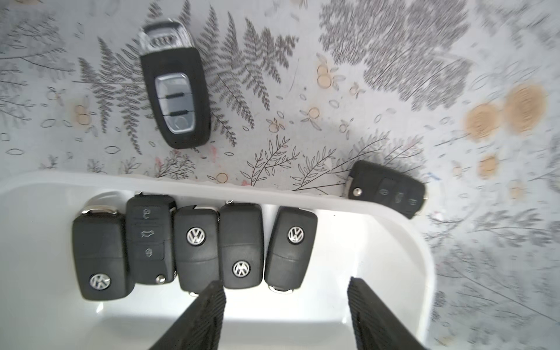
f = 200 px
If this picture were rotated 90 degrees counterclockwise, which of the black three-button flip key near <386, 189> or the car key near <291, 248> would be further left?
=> The black three-button flip key
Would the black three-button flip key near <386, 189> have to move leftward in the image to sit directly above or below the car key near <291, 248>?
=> Yes
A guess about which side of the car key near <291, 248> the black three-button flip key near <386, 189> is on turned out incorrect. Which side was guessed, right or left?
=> Left
